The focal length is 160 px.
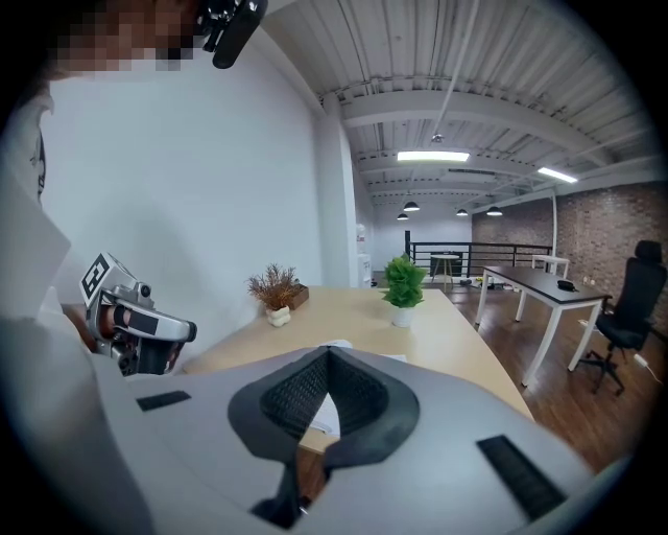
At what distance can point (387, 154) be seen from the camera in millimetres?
2838

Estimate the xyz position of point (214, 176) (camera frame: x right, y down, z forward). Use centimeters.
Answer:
(-48.8, -38.6, 50.6)

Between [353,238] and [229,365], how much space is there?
1655mm

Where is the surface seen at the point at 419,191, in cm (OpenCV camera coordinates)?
(263.2, -235.8, 416.3)

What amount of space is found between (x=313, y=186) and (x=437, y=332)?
1.477 metres

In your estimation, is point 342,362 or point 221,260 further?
point 221,260

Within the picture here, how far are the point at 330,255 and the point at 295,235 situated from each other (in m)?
0.568

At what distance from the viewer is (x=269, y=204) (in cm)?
85.7

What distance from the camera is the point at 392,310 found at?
0.598 m

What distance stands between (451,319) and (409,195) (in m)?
5.063

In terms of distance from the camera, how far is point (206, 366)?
0.397 meters

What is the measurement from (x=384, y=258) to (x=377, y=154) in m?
3.079

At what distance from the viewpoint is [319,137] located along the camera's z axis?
1416mm

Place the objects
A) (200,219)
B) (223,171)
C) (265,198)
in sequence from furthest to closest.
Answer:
(265,198) → (223,171) → (200,219)

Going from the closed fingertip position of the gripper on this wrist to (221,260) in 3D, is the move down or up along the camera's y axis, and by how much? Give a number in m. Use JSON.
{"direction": "up", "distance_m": 0.089}

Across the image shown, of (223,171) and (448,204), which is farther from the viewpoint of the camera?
(448,204)

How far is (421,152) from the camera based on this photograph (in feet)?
5.974

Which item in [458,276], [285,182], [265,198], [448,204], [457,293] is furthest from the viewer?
[448,204]

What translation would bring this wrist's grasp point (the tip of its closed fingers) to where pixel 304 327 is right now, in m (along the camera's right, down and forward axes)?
(-0.114, 0.198, 0.544)

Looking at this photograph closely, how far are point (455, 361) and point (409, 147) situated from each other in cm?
363.2

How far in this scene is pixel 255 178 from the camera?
728 mm

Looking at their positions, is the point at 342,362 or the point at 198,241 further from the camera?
the point at 198,241

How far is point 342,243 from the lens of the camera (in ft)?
5.286

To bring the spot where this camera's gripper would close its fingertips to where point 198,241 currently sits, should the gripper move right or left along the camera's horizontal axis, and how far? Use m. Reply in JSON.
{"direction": "left", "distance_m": 0.492}

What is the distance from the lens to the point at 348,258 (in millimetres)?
1632

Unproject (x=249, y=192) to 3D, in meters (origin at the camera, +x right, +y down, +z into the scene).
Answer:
(-0.420, -0.390, 0.705)

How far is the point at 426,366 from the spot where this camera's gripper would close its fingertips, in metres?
0.442
